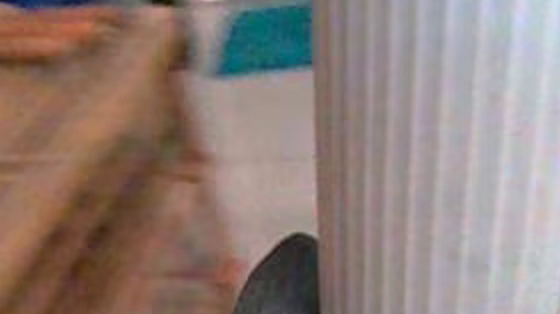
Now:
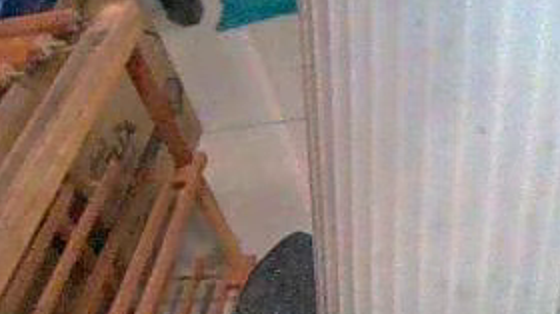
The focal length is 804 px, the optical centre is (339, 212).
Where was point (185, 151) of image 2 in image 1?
[194, 150]
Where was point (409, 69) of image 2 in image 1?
moved
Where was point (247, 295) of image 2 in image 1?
on the gripper
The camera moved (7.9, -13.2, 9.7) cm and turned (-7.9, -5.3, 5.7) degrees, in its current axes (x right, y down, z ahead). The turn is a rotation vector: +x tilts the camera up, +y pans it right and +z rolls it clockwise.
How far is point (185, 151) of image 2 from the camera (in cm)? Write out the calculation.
Same point in image 1: (194, 150)
Lens distortion: small
Corrected for the turn = (194, 150) rotated by (7.9, 5.3, -5.7) degrees = (257, 49)
Parallax in y = 49 - 151 = -102 px
Pixels from centre = 49 - 212 = -163 px
Depth = (focal length × move down - pixels from centre × move ahead) / parallax = (804 × (-13.2) - (-163) × 9.7) / (-102) = (-10612.8 - (-1581.1)) / (-102) = -9031.7 / (-102) = 88.5 cm
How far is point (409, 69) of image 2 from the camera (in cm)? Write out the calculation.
Same point in image 1: it moved, so can't triangulate
Depth ≈ 5.6 cm
